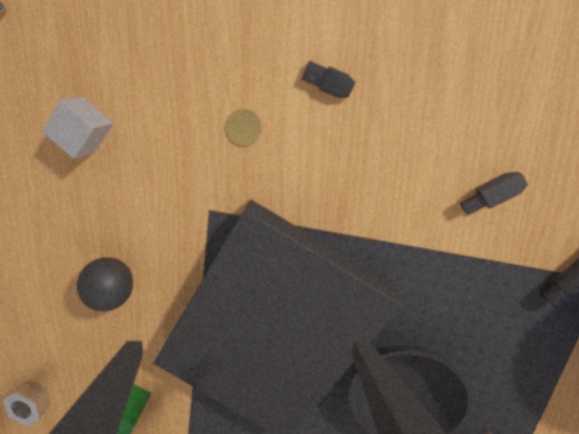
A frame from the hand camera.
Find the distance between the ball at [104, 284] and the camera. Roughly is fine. It's roughly 11 inches from the lens.
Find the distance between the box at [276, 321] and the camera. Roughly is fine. It's roughly 11 inches from the lens.
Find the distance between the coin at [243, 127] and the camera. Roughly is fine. It's roughly 10 inches from the lens.
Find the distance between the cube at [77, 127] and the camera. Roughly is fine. It's roughly 9 inches from the lens.
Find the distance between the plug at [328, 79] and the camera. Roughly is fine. It's roughly 9 inches from the lens.
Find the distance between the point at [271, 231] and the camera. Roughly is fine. It's roughly 10 inches from the lens.
